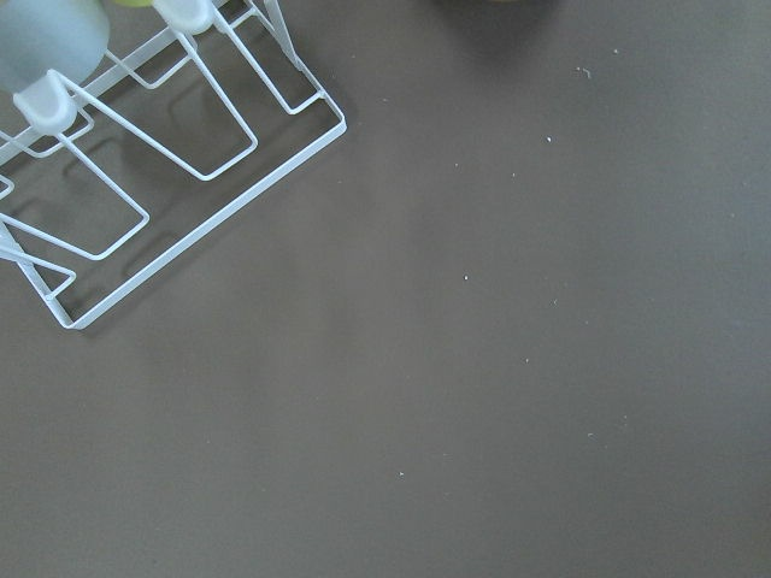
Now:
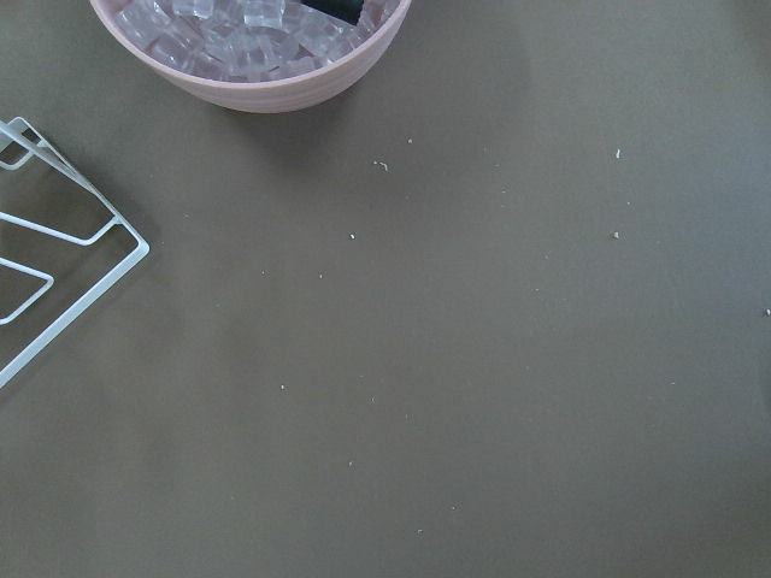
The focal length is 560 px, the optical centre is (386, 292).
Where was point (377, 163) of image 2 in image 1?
[581, 69]
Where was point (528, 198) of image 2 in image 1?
[731, 122]
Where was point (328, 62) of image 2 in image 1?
out of view
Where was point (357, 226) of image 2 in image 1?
[554, 131]
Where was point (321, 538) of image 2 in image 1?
[491, 427]
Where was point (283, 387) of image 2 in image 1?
[467, 278]
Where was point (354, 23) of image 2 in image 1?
out of view
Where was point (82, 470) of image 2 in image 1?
[266, 331]
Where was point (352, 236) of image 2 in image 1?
[548, 140]
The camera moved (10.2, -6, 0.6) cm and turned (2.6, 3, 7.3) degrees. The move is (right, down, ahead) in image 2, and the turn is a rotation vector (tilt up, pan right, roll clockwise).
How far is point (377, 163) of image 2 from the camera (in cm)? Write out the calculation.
In image 1: (581, 69)
Lens distortion: small
With the camera's turn undone = (581, 69) rotated by (-2.6, -3, -7.3) degrees = (519, 81)
Parallax in x = 519 − 377 = 142 px
Pixels from centre = 519 − 386 = 133 px
Depth = (focal length × move right − pixels from centre × move ahead) ÷ parallax = (560 × 10.2 − 133 × 0.6) ÷ 142 = (5712 − 79.8) ÷ 142 = 5632.2 ÷ 142 = 39.7 cm
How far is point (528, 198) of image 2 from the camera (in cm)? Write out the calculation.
In image 1: (731, 122)
Lens distortion: small
With the camera's turn undone = (731, 122) rotated by (-2.6, -3, -7.3) degrees = (666, 115)
Parallax in x = 666 − 528 = 138 px
Pixels from centre = 666 − 386 = 280 px
Depth = (focal length × move right − pixels from centre × move ahead) ÷ parallax = (560 × 10.2 − 280 × 0.6) ÷ 138 = (5712 − 168) ÷ 138 = 5544 ÷ 138 = 40.2 cm
